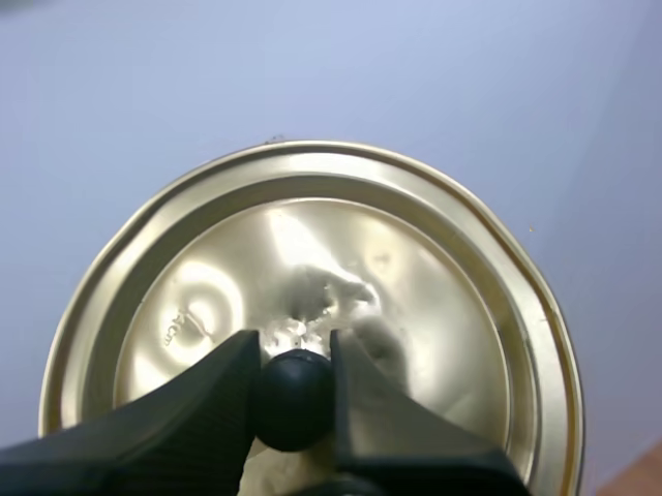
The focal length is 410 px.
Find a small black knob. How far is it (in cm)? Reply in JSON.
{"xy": [293, 390], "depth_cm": 11.3}
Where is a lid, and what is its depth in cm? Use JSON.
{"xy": [295, 240], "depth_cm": 14.9}
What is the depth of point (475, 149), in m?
0.378
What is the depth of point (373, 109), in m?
0.361
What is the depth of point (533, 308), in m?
0.136
